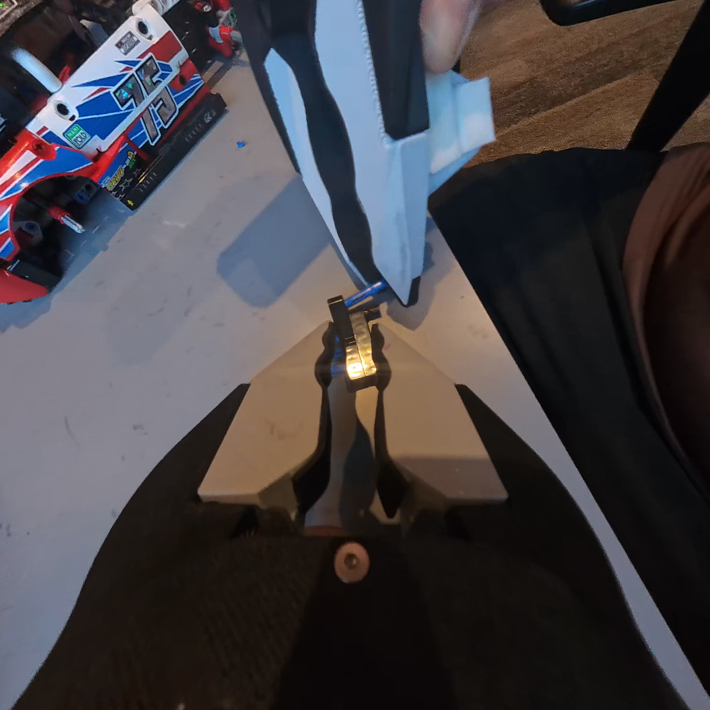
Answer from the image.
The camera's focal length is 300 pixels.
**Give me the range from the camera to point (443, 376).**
Along the camera's viewing axis, point (443, 376) is 9.8 centimetres out.

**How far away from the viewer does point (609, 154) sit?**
The distance between the lens and point (609, 154) is 26.0 centimetres.

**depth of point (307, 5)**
Relative to the camera, point (307, 5) sits at a depth of 10.0 centimetres.

